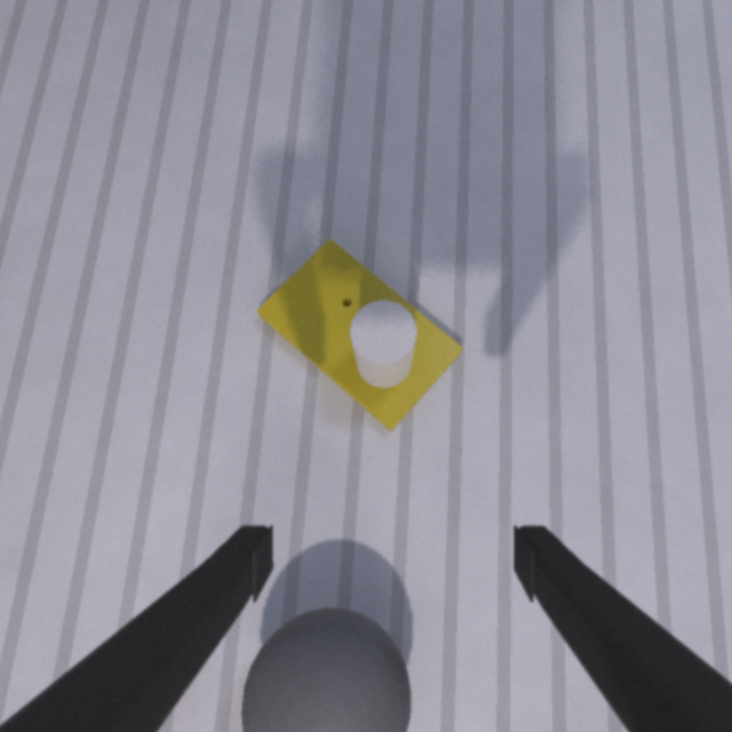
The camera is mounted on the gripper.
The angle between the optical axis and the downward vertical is 15 degrees.
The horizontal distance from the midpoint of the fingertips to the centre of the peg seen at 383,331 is 83 millimeters.
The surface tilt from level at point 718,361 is 0 degrees.
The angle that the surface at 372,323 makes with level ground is 0 degrees.
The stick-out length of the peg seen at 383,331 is 47 millimeters.
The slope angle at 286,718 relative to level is 22 degrees.
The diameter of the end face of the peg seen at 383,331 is 28 millimeters.
